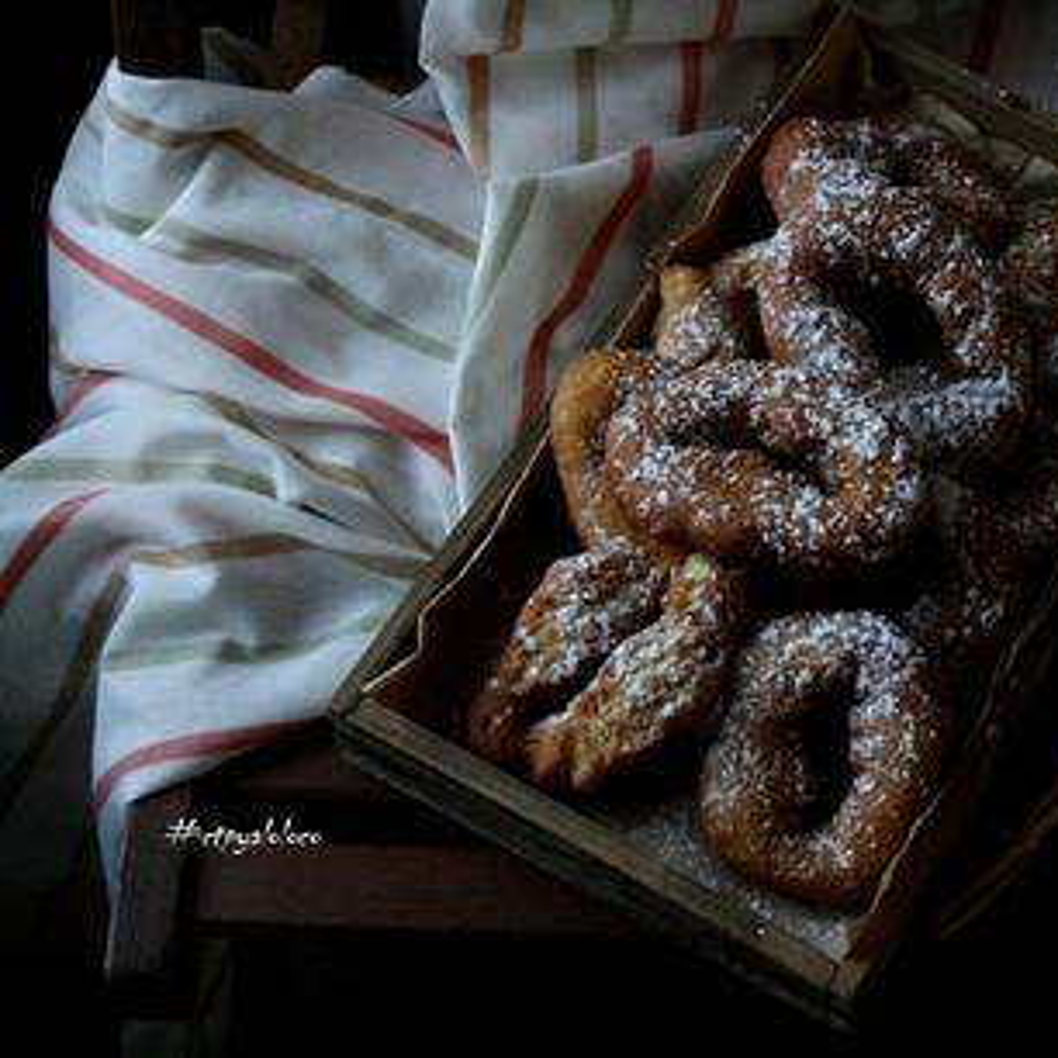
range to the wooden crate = 1122 millimeters
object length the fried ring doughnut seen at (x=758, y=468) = 100 millimeters
